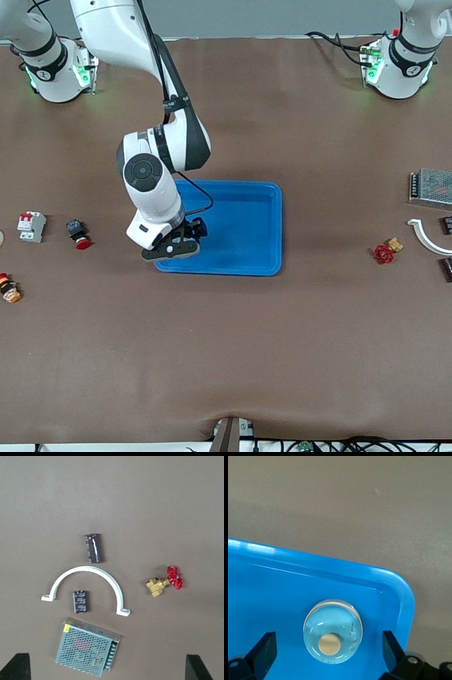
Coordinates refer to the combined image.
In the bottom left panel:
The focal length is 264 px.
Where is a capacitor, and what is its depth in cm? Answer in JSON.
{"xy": [94, 548], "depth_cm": 55.6}
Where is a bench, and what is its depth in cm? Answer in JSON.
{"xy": [122, 478], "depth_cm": 54.7}
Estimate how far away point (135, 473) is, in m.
0.54
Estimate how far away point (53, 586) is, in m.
0.58
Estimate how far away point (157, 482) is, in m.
0.54
